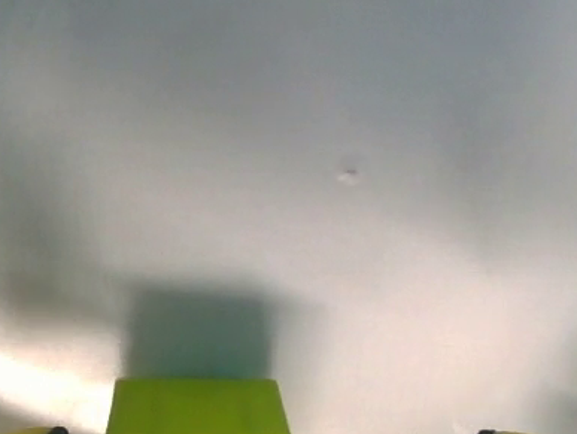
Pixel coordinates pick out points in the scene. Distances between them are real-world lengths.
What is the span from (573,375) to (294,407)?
0.196 ft

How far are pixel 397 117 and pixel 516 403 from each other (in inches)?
2.73

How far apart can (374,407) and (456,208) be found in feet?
0.15

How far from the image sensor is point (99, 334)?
0.358 ft

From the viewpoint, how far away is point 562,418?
0.12 metres

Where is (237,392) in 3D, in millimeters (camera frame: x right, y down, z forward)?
(-10, 34, 110)

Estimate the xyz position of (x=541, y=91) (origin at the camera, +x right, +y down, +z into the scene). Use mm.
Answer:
(47, -23, 110)

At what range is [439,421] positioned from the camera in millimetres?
129

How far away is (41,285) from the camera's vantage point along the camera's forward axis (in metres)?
0.10

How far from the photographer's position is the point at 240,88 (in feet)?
0.33

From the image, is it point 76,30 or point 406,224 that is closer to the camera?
point 76,30

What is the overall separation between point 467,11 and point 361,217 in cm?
4.0

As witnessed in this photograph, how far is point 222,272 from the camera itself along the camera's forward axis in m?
0.11

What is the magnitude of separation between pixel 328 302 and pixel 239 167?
0.108 feet

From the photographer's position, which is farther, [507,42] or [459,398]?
[459,398]

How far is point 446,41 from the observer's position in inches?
4.10

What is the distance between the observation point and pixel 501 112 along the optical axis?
110mm

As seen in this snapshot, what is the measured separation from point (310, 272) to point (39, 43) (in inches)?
2.45

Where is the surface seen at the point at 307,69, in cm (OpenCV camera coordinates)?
(0.3, -2.5, 10.1)

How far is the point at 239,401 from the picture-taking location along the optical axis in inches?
4.20

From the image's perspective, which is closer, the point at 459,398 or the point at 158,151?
the point at 158,151
